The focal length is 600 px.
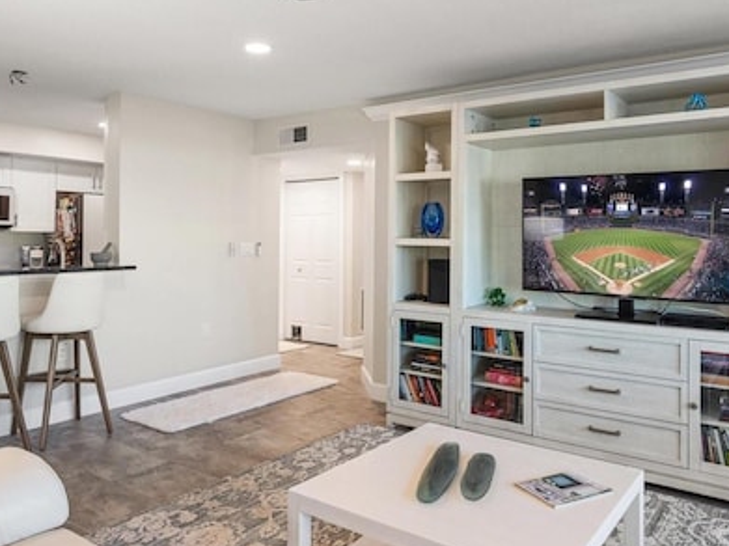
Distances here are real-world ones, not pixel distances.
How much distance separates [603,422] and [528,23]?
2027 mm

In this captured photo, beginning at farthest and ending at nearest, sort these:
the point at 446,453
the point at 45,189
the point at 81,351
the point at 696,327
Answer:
the point at 45,189, the point at 81,351, the point at 696,327, the point at 446,453

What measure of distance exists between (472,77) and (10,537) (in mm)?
3288

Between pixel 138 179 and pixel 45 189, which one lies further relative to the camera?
pixel 45 189

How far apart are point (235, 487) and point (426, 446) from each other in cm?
112

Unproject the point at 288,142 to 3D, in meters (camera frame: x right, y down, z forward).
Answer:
(-0.64, -1.10, 4.96)

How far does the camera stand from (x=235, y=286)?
16.9ft

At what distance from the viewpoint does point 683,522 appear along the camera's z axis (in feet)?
8.63

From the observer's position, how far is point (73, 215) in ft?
19.2

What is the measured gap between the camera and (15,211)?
18.6 ft

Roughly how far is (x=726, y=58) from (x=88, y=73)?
11.9ft

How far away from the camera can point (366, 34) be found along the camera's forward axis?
9.68ft

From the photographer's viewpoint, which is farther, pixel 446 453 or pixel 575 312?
pixel 575 312

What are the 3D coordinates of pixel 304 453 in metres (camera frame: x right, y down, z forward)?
(-0.34, 1.01, 3.44)

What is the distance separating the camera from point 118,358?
4345 millimetres

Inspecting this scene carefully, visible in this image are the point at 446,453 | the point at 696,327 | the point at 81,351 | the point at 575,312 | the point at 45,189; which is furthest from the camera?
the point at 45,189

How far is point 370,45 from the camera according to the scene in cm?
312

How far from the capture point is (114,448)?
11.6 ft

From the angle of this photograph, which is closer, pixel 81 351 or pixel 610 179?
pixel 610 179

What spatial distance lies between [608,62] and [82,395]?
399cm

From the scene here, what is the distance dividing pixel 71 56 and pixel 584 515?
3.38 meters

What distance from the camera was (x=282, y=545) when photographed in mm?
2419

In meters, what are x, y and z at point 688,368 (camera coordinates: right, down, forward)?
(1.54, 0.45, 2.88)
